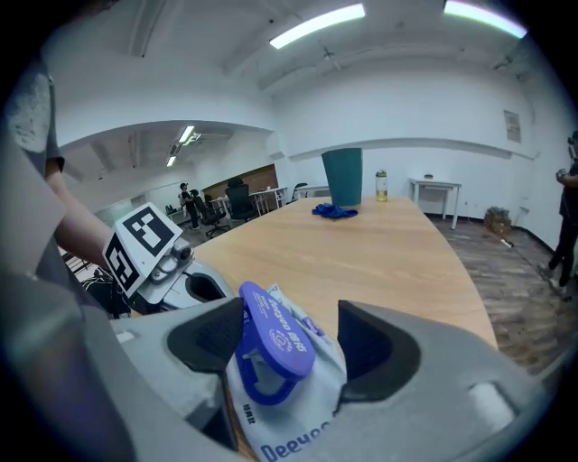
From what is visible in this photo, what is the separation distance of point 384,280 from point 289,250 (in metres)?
0.230

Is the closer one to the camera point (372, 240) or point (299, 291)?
point (299, 291)

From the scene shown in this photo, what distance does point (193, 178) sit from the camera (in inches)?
203.47

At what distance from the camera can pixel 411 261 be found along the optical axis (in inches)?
8.80

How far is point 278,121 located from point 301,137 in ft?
2.494

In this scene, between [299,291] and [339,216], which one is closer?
[299,291]

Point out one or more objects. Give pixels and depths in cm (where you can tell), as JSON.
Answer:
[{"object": "lid", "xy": [270, 336], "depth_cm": 7.8}, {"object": "pack", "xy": [297, 424]}]

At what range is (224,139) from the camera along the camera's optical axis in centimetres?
373.8

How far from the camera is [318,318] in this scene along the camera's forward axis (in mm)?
168

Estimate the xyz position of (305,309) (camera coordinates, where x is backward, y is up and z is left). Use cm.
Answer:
(-18.4, -11.4, -2.2)

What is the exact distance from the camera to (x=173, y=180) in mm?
4417

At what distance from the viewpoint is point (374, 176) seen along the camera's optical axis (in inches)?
90.59

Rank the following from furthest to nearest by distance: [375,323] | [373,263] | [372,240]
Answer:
[372,240], [373,263], [375,323]

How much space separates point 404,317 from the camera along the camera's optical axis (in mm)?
46

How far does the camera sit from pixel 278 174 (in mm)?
3337

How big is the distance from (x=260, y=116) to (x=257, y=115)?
83 millimetres

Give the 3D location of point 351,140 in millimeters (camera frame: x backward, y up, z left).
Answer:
(-2185, 1759, -1158)

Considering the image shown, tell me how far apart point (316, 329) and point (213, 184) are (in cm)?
609.6
